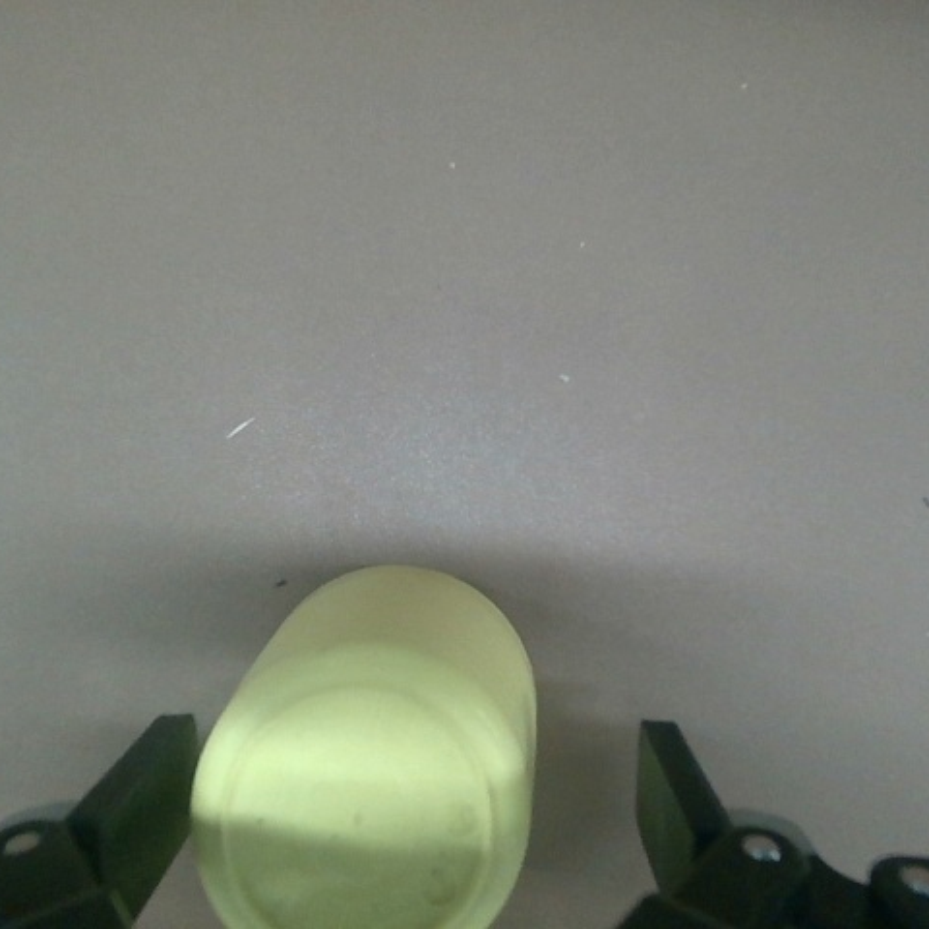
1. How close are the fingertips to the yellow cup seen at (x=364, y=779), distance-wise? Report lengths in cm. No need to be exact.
The gap is 5cm.
